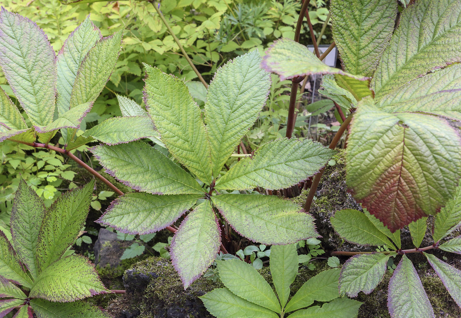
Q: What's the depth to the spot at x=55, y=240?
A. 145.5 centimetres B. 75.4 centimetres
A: B
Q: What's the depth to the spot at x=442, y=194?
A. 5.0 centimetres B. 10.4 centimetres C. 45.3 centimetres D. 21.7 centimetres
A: C
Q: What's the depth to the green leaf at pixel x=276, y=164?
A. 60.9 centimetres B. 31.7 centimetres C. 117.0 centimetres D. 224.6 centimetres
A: A
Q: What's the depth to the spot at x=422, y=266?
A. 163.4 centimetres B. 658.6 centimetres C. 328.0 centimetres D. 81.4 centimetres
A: D
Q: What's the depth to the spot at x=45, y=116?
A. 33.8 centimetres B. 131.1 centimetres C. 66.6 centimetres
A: C
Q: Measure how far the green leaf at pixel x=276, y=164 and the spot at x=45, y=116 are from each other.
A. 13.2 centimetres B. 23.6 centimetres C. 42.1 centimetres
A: C
